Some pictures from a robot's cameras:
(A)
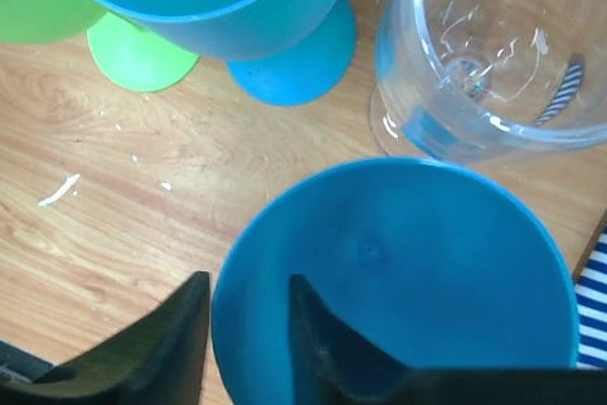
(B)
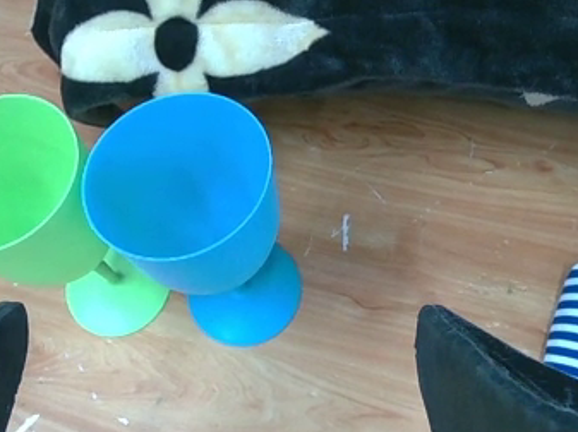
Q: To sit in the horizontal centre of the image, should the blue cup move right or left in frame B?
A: Right
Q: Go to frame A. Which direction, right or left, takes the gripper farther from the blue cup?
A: Left
